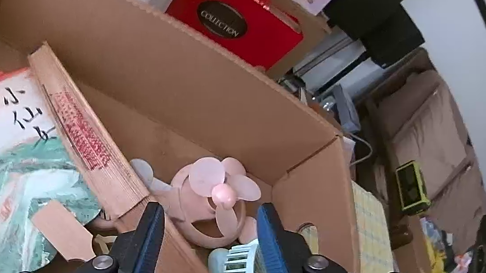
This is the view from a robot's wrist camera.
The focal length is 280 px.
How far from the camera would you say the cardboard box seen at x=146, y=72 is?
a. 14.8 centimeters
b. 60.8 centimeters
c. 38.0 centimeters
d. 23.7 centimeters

d

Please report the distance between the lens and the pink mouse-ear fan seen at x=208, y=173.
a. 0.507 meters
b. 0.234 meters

b

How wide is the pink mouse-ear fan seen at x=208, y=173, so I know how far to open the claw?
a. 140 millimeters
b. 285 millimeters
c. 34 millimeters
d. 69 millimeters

c

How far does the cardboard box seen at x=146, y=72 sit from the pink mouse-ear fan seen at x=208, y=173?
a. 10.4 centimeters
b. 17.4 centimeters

a

